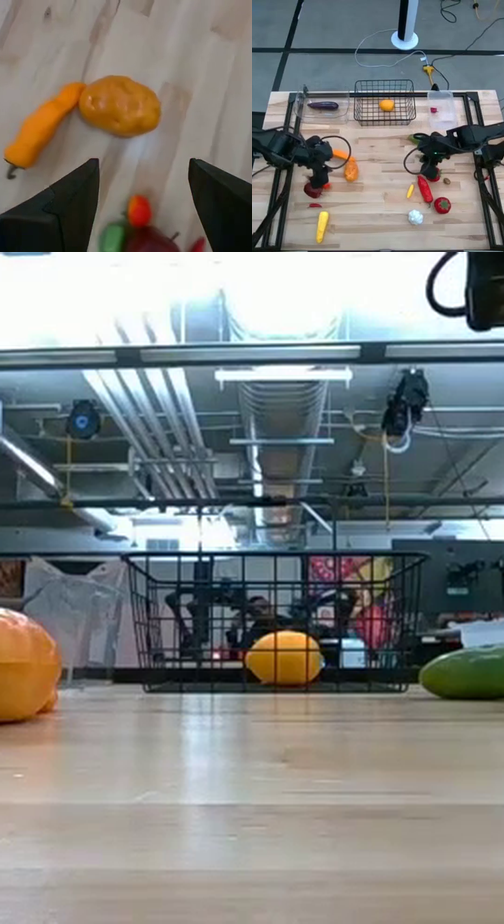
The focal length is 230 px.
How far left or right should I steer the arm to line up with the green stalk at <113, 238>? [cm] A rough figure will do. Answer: left 2 centimeters
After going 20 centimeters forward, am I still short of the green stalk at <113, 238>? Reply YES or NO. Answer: NO
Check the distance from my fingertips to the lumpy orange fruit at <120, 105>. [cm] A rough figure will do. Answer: 14 centimeters
